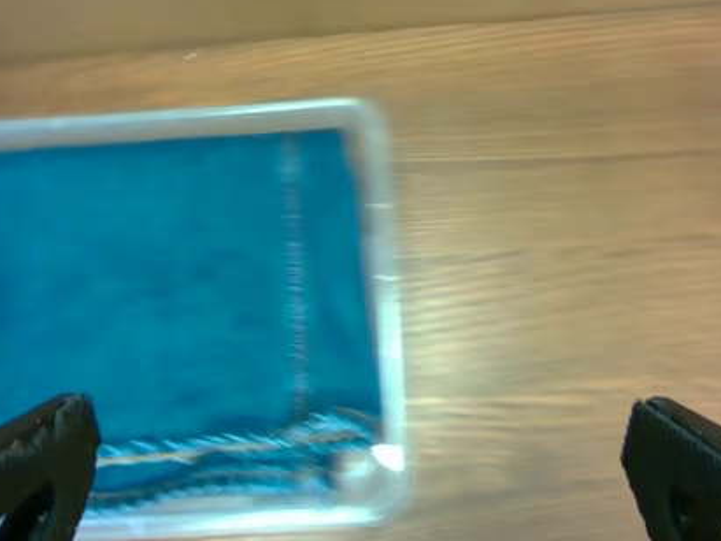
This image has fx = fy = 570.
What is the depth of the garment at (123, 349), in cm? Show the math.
True size ≈ 23.1 cm
Edges: (110, 147), (134, 504)
Size in the image = √((134 − 110)² + (504 − 147)²) = 358 px
Depth = focal length × true size ÷ size in the image = 570 × 23.1 ÷ 358 = 36.8 cm
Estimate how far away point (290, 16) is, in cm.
58.5
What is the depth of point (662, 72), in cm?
57.3
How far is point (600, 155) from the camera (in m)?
0.54
